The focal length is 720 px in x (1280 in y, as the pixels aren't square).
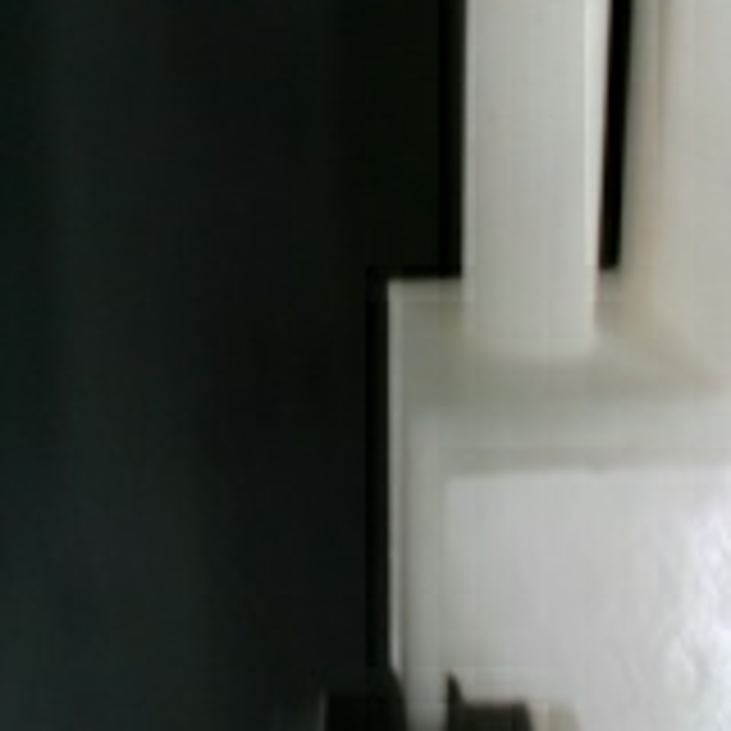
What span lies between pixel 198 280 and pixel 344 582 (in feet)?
0.115

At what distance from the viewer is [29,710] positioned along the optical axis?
11.5 cm

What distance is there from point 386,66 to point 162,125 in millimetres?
32

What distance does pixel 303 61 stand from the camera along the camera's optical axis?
0.100 m

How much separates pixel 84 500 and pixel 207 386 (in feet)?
0.071

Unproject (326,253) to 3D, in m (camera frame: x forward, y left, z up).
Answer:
(0.105, 0.006, 0.009)

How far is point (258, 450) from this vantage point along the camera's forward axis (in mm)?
109

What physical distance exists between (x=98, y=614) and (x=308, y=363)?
1.58 inches

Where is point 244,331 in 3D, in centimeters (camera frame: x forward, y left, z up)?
(10.6, 1.8, 0.3)

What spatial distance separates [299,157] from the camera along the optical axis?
102 mm

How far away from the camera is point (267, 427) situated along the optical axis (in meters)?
0.109

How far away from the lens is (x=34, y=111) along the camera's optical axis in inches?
3.95

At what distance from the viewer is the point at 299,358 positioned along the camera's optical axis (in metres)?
0.107

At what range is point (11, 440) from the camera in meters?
0.108

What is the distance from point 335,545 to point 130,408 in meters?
0.033

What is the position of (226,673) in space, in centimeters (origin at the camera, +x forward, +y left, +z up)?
(11.6, 2.2, -2.8)

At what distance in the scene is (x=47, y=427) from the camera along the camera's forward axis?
10.8 cm

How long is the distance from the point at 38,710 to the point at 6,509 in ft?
0.064
